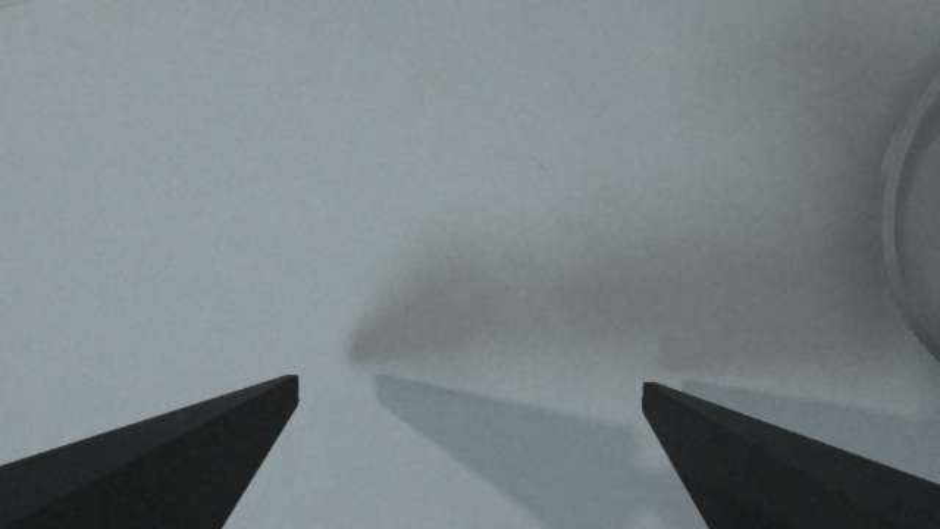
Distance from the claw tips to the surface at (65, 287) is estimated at 133mm.
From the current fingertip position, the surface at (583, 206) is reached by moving 35mm to the right, 51mm up and 20mm forward.
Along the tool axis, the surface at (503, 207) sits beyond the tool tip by 21mm.
